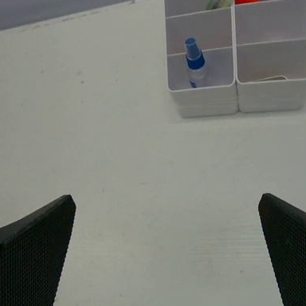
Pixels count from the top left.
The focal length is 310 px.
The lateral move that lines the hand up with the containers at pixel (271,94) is 13.9 cm right.
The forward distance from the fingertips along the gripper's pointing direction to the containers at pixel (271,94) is 25.2 cm.
